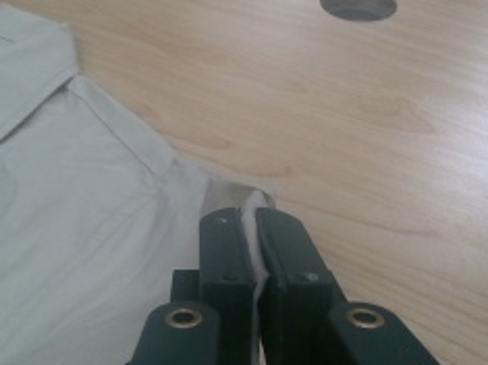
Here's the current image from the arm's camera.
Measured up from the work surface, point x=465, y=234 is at zero centimetres.
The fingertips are six centimetres off the work surface.
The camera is fifteen centimetres above the work surface.
